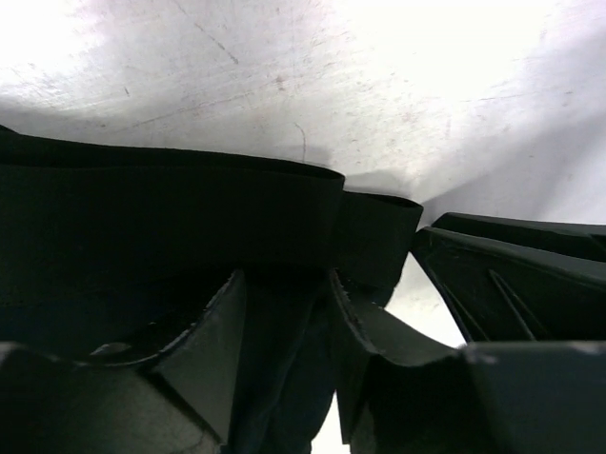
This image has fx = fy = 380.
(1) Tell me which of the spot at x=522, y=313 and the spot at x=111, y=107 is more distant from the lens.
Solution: the spot at x=522, y=313
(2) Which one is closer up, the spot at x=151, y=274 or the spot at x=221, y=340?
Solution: the spot at x=221, y=340
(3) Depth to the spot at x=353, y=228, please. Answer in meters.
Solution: around 0.157 metres
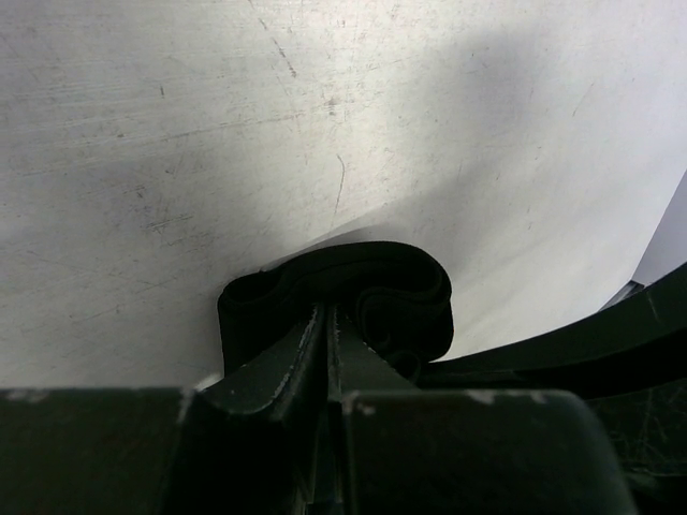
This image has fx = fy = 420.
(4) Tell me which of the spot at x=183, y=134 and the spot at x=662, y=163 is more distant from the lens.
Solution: the spot at x=662, y=163
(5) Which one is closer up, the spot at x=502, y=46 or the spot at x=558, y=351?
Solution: the spot at x=558, y=351
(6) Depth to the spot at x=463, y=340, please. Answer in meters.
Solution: around 0.273 metres
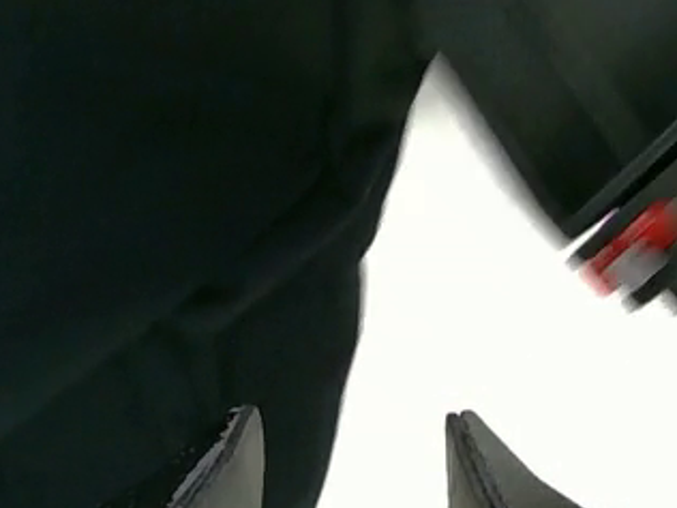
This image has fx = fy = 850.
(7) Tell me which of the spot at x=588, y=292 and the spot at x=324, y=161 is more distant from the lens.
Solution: the spot at x=588, y=292
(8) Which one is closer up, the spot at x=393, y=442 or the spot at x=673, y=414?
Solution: the spot at x=393, y=442
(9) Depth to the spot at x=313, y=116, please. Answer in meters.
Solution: around 0.203 metres
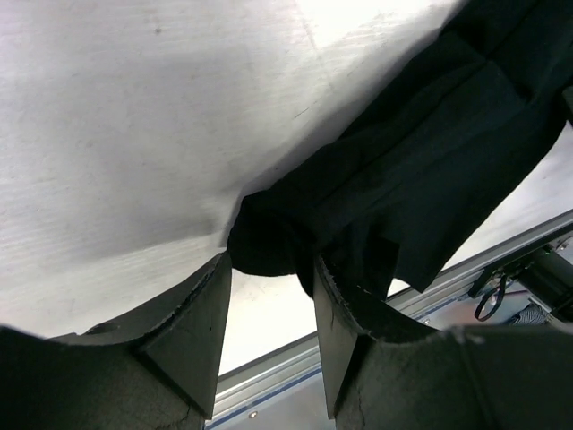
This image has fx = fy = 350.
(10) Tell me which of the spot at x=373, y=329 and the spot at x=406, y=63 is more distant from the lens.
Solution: the spot at x=406, y=63
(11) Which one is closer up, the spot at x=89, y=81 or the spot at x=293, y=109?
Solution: the spot at x=89, y=81
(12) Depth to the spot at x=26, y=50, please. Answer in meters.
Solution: around 0.087 metres
